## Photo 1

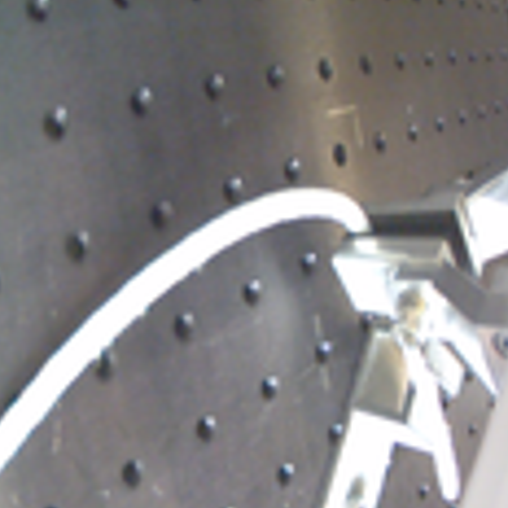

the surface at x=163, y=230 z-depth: 12.7 cm.
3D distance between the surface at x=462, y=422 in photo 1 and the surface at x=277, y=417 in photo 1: 12.5 cm.
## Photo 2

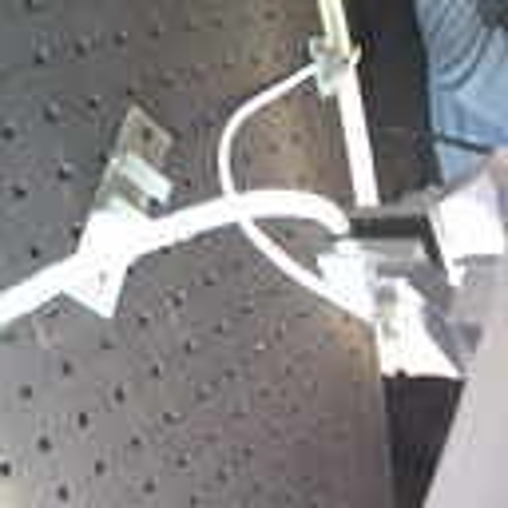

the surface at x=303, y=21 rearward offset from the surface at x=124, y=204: 12.0 cm.
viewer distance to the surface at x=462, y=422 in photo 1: 21.8 cm.
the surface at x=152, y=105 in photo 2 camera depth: 23.9 cm.
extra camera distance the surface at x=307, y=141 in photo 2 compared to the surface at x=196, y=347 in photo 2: 6.3 cm.
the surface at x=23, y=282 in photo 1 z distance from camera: 10.4 cm.
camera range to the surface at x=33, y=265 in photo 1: 10.6 cm.
